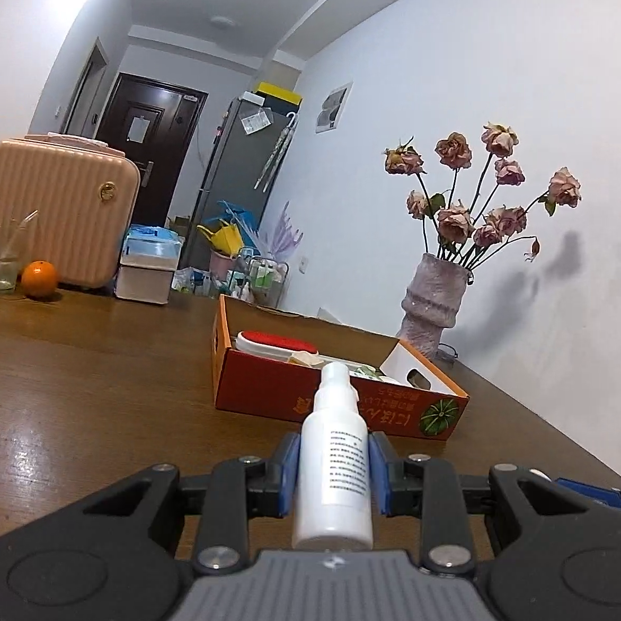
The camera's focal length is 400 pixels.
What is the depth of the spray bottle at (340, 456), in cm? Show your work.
Physical span ≈ 2.3 cm
Edges: (299, 456), (368, 456)
Apparent span = 368 - 299 = 69 px
Distance = focal length × physical span / apparent span = 400 × 2.3 / 69 = 13.3 cm
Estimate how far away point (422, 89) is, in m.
1.437
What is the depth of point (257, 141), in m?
2.909
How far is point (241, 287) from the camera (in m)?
2.357
